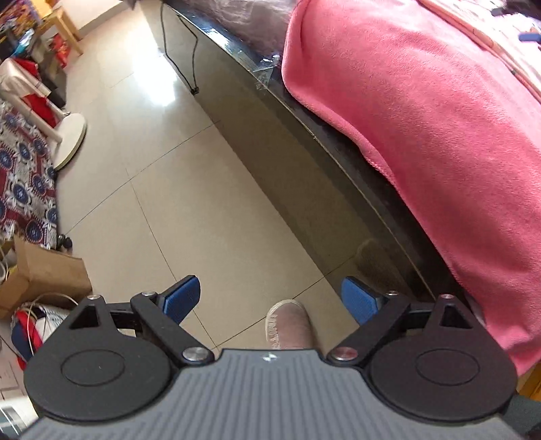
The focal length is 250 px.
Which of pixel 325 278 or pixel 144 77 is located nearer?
pixel 325 278

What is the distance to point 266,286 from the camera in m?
0.633

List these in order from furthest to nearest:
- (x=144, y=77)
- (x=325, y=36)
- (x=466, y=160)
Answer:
(x=144, y=77) → (x=325, y=36) → (x=466, y=160)

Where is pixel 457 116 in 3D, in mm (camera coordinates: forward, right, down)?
(153, 152, -84)

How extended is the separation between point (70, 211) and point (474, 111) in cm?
109.4

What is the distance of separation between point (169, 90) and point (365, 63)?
92.3cm

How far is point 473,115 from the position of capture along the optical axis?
0.475 ft

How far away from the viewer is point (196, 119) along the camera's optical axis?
0.809 metres

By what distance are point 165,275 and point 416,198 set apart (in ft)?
2.116

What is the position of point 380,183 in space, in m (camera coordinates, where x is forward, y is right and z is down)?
(0.236, 0.110, -0.035)

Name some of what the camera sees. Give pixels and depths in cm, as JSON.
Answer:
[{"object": "beige tile floor", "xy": [189, 203], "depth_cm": 71.4}]

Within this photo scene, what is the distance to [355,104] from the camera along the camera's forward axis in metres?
0.219

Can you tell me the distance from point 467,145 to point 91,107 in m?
1.346

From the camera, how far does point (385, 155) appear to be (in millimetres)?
220

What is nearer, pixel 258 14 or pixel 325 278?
pixel 258 14

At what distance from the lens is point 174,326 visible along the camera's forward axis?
71 mm

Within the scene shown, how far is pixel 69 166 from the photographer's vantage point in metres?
0.792

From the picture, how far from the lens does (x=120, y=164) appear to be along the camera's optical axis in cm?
77.5
